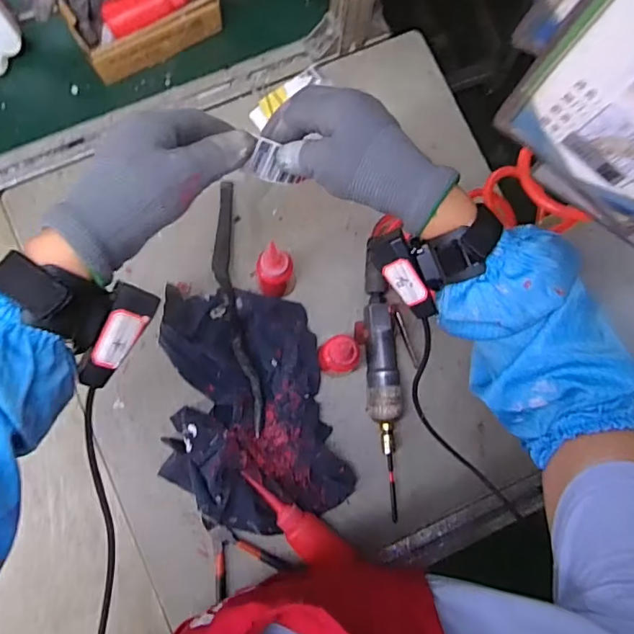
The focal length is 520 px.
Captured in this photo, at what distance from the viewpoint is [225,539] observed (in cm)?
60.7

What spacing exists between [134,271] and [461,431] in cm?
46.2

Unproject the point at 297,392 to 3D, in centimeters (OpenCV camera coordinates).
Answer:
(-2.3, 8.8, 60.8)

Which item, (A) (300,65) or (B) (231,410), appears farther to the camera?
(A) (300,65)

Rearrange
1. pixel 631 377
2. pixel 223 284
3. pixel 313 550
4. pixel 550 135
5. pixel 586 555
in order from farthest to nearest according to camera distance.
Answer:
1. pixel 223 284
2. pixel 313 550
3. pixel 631 377
4. pixel 586 555
5. pixel 550 135

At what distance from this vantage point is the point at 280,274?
58.3 cm

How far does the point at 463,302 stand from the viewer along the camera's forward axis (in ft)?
1.187

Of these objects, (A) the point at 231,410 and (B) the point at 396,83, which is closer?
(A) the point at 231,410

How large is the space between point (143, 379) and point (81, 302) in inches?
13.51

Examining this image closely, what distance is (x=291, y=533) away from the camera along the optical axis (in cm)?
59.0

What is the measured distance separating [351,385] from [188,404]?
201mm

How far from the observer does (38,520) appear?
612mm

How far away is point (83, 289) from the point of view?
30.8 cm

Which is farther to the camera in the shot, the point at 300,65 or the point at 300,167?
the point at 300,65

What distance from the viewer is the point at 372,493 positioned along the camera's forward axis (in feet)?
2.080

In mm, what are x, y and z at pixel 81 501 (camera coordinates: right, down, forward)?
(-279, 218, 612)

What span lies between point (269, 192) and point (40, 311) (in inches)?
17.28

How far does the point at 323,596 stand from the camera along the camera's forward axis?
0.575 metres

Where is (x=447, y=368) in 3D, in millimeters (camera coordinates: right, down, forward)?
(165, 65, 658)

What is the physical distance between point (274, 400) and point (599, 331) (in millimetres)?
372

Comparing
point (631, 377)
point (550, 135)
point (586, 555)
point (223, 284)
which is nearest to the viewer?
point (550, 135)

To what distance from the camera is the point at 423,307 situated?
0.408 metres

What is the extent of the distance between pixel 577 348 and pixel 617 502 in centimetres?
10.1
